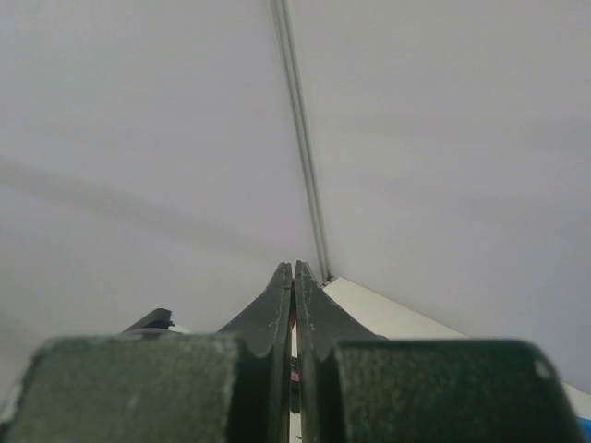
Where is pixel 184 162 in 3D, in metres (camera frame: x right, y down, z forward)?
(-0.274, -0.155, 0.876)

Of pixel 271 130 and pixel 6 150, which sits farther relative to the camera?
pixel 271 130

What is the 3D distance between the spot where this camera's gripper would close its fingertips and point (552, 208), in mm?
690

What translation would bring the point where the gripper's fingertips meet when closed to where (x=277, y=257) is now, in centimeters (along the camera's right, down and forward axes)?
(-6.0, 8.3, 100.2)

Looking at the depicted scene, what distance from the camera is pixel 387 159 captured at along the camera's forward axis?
89.6cm

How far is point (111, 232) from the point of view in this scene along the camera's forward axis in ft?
2.660

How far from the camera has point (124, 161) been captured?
79.0cm

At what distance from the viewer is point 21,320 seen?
743mm

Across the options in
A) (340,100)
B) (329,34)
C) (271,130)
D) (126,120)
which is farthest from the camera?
(271,130)

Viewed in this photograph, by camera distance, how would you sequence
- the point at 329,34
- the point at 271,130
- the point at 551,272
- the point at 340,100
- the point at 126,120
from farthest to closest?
1. the point at 271,130
2. the point at 340,100
3. the point at 329,34
4. the point at 126,120
5. the point at 551,272

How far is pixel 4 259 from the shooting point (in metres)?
0.699

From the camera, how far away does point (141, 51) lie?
2.479 feet

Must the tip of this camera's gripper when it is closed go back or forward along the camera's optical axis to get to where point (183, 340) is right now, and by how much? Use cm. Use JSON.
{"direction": "back", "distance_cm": 11.6}

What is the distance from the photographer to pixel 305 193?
1153 mm

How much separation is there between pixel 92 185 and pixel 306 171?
0.593m

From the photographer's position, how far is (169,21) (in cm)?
77.4

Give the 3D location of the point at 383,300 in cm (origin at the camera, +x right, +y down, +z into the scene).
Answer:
(27.0, 23.0, 112.0)

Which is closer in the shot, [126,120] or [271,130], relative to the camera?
[126,120]

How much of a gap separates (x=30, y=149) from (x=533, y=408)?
2.799ft

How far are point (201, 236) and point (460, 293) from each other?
678mm

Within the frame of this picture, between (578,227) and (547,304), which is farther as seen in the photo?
(547,304)

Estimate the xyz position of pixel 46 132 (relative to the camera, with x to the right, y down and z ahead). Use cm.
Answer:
(-48.3, -18.2, 68.9)

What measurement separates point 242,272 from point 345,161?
0.445m

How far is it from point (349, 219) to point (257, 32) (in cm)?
57.1

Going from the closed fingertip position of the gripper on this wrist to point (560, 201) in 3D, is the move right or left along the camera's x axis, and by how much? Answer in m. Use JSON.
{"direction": "right", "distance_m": 0.474}

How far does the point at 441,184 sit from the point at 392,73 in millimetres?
268

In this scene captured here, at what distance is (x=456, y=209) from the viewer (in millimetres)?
805
